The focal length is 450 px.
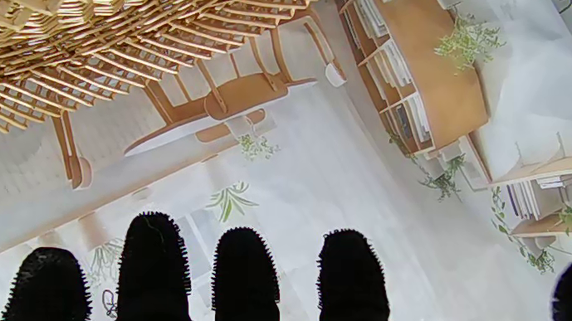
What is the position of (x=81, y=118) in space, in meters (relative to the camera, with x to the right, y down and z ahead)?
(-0.308, -0.062, 0.682)

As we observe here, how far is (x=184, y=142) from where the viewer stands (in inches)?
28.91

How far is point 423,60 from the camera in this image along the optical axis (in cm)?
106.7

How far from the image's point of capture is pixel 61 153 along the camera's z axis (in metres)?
0.656

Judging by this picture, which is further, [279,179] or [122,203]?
[279,179]

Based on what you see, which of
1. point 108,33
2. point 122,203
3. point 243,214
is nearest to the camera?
point 108,33

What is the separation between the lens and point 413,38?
107.0cm

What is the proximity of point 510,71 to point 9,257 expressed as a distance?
1094mm

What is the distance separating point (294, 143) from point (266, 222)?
0.165m

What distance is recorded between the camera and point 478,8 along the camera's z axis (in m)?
1.102

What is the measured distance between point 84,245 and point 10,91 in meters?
0.354

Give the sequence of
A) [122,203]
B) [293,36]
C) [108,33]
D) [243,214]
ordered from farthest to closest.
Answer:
[293,36], [243,214], [122,203], [108,33]

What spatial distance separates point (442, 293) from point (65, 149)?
74.1 centimetres

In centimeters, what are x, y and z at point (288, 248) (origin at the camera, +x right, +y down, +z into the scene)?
(0.4, 15.0, 75.9)

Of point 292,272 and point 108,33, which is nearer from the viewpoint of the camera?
point 108,33

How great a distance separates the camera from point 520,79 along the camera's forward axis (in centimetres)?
112.4

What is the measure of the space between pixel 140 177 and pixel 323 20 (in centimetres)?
53.1

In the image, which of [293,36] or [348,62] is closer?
[293,36]

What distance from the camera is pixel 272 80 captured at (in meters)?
0.865

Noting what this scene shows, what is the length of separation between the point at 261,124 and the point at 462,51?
1.778 feet

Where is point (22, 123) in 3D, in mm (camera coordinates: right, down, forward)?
(-204, -28, 347)

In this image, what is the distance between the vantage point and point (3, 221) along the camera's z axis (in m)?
0.601

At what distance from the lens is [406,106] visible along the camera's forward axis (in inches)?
41.08
